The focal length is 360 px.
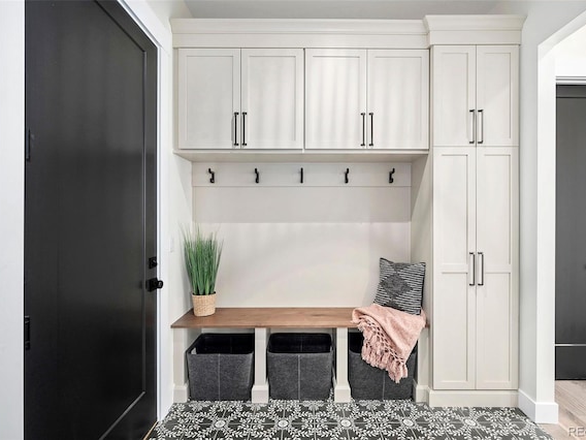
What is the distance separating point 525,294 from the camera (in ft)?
7.50

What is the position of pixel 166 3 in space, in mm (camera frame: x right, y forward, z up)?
(-801, 2337, 1373)

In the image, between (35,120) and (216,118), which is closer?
(35,120)

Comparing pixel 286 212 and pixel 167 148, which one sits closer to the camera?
pixel 167 148

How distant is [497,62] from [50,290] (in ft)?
8.98

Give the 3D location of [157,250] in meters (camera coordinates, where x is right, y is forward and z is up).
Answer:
(-0.82, 2.22, -0.18)

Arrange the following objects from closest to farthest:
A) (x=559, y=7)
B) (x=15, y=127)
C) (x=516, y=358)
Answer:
(x=15, y=127)
(x=559, y=7)
(x=516, y=358)

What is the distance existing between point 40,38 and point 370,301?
2.53m

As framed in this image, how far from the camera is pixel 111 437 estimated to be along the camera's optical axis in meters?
1.74

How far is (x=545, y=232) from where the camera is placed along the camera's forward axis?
216 centimetres

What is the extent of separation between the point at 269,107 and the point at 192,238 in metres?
1.16

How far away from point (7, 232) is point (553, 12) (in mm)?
2794

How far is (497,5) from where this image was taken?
2581 mm

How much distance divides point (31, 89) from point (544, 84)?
2583 millimetres

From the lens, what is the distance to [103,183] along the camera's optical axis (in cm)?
167

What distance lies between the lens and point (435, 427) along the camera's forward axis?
2.12 meters

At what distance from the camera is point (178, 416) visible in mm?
2280

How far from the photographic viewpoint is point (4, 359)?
111 cm

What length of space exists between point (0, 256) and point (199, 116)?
1.59 metres

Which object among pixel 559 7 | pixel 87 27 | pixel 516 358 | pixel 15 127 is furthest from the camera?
pixel 516 358

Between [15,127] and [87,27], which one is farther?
[87,27]

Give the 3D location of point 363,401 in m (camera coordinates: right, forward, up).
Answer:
(0.47, 2.41, -1.21)

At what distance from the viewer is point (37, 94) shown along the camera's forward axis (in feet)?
4.12
